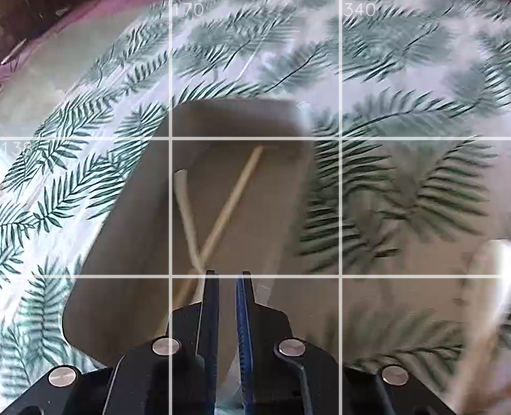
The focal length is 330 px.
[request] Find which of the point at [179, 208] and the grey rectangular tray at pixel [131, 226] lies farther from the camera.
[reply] the point at [179, 208]
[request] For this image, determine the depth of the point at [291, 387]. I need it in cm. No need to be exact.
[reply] 7 centimeters
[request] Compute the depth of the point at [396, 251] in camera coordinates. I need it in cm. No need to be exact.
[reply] 21 centimeters
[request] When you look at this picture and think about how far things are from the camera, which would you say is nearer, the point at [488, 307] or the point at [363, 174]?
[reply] the point at [488, 307]
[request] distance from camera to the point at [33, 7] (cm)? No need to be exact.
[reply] 118 centimeters
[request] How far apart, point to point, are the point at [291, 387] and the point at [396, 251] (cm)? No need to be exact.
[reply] 16 centimeters
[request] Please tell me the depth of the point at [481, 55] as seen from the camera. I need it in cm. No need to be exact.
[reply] 30 centimeters
